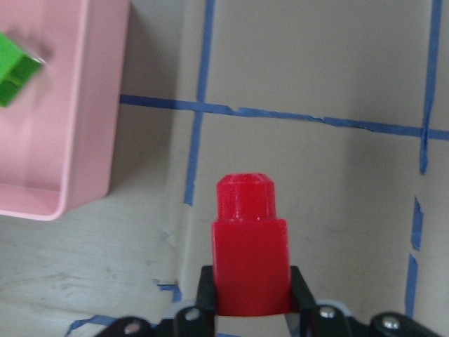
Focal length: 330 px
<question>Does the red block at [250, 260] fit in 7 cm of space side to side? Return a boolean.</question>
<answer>true</answer>
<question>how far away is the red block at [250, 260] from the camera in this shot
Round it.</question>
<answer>about 14 cm</answer>
